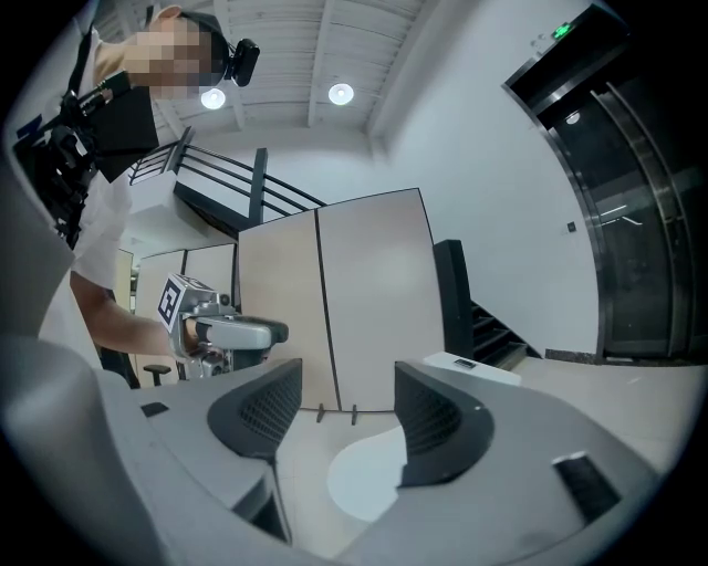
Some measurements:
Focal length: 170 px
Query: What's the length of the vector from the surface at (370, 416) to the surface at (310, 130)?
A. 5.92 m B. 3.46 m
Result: A.
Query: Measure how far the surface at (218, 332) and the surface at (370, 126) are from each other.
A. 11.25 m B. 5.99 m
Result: B.
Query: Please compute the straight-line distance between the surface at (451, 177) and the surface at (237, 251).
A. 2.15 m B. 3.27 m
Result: B.
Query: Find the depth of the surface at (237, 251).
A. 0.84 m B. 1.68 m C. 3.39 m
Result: B.
